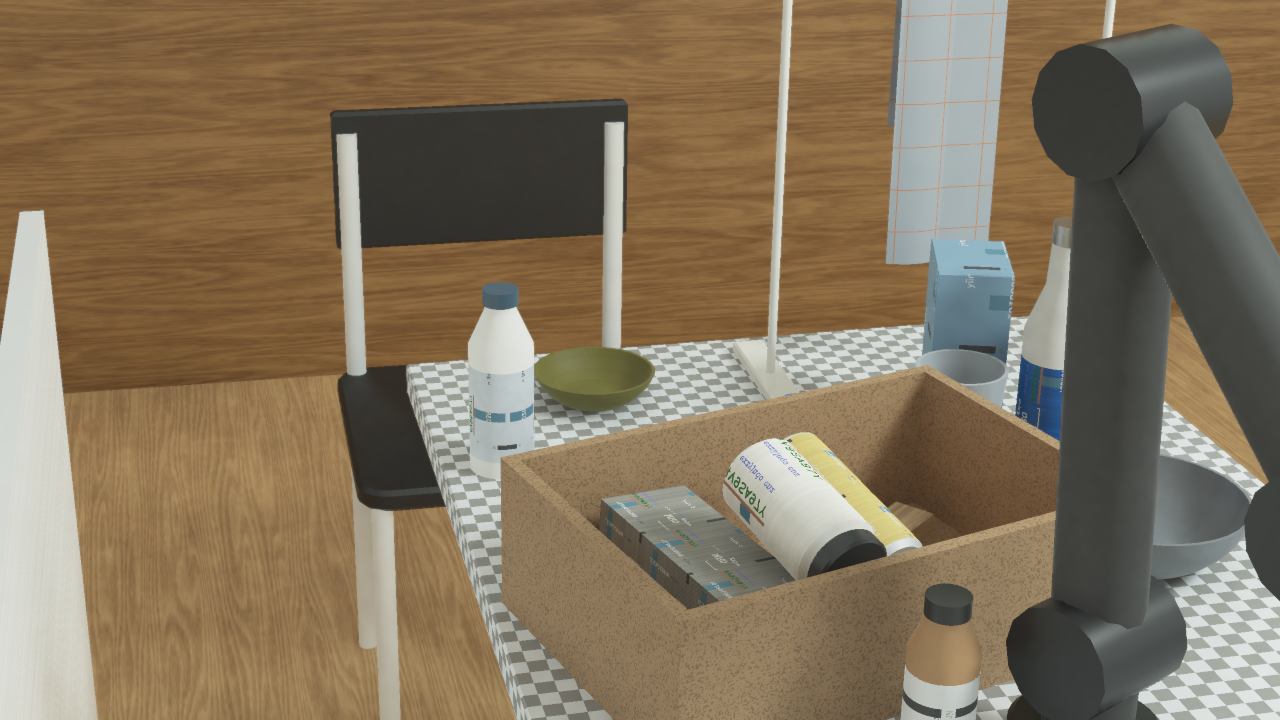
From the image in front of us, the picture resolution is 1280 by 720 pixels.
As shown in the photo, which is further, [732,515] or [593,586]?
[732,515]

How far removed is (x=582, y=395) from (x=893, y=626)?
517 mm

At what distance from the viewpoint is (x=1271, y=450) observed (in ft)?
3.278

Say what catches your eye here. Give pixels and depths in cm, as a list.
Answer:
- bowl (594, 377): 182.0 cm
- jar (797, 511): 129.0 cm

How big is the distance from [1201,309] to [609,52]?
2903 millimetres

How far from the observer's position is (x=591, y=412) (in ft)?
5.792

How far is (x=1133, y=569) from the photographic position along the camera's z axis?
118.1cm

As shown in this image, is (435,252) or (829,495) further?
(435,252)

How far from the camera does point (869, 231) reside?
412.9 cm

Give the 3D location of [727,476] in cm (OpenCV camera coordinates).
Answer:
(6.0, 8.0, 134.0)

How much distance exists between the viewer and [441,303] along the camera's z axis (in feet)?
13.067

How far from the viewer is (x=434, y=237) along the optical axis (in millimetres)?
2791

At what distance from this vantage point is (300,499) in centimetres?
347.4

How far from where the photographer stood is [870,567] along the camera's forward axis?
4.128ft

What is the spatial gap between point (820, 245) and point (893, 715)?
2852 mm

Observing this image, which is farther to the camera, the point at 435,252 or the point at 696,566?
the point at 435,252

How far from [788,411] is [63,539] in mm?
635

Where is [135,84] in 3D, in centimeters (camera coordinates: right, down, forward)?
(-95.4, -52.1, 368.0)
